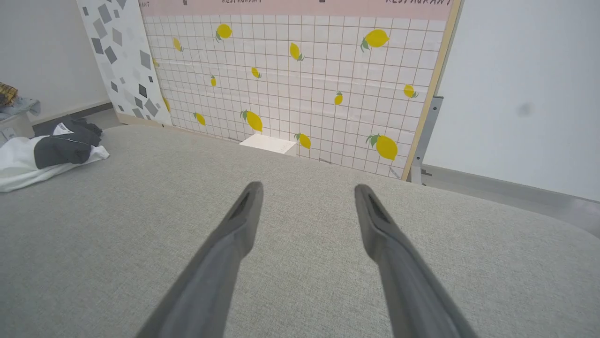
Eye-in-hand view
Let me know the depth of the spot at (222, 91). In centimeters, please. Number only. 101.9
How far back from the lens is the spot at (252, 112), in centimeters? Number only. 100.5
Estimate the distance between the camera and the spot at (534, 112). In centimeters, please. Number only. 72.5
